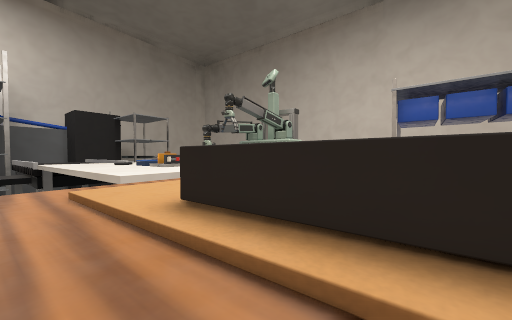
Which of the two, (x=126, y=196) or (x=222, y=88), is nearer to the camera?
(x=126, y=196)

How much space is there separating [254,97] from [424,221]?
20.252ft

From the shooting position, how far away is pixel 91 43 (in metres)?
4.757

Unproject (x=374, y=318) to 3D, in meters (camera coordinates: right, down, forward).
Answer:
(0.060, 0.080, 0.110)

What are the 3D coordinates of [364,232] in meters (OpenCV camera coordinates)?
(0.088, 0.059, 0.176)

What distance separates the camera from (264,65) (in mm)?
5839

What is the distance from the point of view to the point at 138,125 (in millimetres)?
5577

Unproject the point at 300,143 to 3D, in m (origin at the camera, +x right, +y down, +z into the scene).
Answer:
(0.043, -0.016, 0.208)

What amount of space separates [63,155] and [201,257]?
197.67 inches

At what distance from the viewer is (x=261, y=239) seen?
0.605 ft

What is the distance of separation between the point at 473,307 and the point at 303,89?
547.7cm

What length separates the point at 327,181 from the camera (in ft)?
0.633

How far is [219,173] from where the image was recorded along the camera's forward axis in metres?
0.274

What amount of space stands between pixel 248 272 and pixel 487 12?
5.351 m

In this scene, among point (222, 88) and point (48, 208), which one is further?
point (222, 88)

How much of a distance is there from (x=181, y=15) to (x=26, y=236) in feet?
18.220

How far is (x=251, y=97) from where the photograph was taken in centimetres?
612.2

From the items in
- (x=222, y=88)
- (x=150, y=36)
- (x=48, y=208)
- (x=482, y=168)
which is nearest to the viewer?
(x=482, y=168)

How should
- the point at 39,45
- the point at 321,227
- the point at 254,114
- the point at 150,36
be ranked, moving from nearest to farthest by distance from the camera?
the point at 321,227 < the point at 254,114 < the point at 39,45 < the point at 150,36

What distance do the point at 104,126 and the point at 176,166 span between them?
3.350 meters

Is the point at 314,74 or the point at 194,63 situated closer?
the point at 314,74

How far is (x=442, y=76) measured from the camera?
3.686 m

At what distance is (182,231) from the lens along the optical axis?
20.7 centimetres
